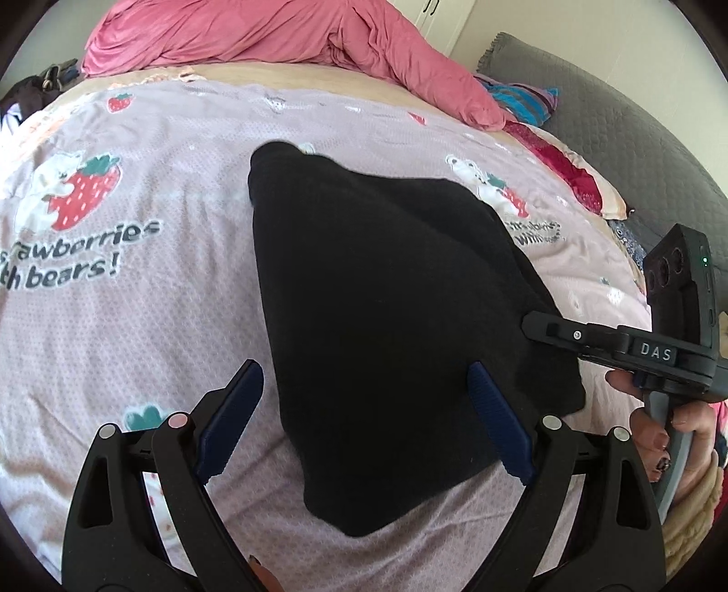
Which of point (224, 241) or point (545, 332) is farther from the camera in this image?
point (224, 241)

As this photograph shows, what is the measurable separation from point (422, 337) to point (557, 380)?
4.09 inches

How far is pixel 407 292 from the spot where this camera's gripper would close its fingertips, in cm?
4.1

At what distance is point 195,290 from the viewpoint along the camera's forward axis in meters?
0.159

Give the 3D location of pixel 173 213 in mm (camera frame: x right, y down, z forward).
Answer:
(-156, -63, 185)

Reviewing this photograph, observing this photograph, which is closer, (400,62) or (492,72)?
(400,62)

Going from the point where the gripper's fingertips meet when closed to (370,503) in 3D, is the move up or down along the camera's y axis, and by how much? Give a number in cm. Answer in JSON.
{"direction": "down", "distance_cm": 5.1}

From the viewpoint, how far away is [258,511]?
0.096 m

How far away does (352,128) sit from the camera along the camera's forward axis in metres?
0.365

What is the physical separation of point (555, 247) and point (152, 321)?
477 mm

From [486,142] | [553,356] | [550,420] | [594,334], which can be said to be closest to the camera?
[550,420]

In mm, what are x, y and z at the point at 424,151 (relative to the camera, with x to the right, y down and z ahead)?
(93, -211, 385)

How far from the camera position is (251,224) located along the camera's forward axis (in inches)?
8.11

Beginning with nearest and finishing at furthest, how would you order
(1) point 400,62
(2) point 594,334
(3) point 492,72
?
(2) point 594,334 → (1) point 400,62 → (3) point 492,72

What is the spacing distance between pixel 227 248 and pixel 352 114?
0.359m

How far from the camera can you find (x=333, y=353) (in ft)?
0.385

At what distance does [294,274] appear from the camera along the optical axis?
136mm

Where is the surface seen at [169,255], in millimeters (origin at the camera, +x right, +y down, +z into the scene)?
(-139, -25, 165)

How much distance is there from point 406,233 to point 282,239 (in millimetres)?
72

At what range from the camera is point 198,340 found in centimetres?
14.2

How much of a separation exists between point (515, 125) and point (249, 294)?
1.340m

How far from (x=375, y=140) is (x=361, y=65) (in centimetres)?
79.3

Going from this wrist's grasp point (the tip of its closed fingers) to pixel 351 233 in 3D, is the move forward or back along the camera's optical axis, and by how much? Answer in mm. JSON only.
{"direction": "forward", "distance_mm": 22}

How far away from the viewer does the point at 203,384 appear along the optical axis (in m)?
0.129

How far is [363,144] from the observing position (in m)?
0.336

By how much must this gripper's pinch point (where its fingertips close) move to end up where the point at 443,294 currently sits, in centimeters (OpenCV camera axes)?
(4.2, -3.2, 1.3)

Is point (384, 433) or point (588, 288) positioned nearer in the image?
point (384, 433)
